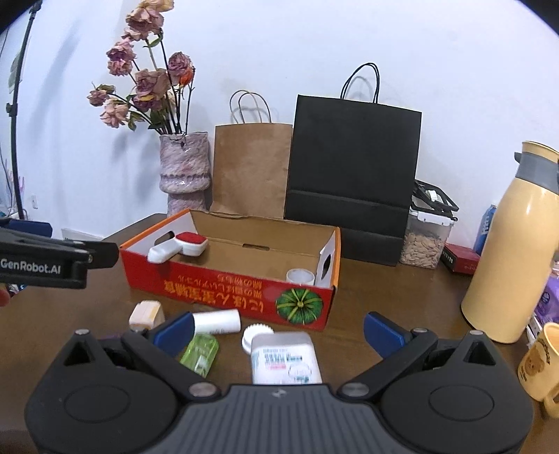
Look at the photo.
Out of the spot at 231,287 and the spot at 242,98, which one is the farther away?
the spot at 242,98
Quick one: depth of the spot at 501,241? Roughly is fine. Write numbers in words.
two hundred seventy-seven millimetres
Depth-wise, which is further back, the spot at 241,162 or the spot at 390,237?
the spot at 241,162
